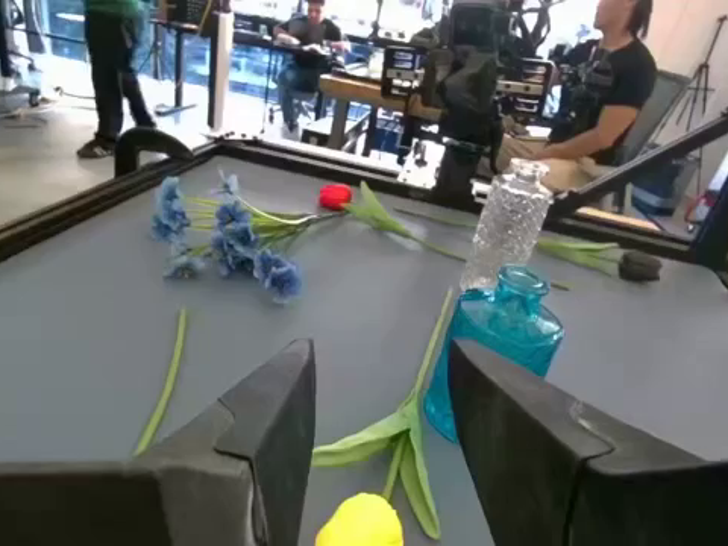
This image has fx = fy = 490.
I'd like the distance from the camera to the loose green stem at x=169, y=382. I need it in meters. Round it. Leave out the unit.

0.30

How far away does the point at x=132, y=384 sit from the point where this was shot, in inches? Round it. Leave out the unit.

12

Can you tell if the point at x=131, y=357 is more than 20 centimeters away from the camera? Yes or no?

yes

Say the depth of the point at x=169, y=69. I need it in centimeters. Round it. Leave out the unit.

382

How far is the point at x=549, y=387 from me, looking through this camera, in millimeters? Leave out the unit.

81

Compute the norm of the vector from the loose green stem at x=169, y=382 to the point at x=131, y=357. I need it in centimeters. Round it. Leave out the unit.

4

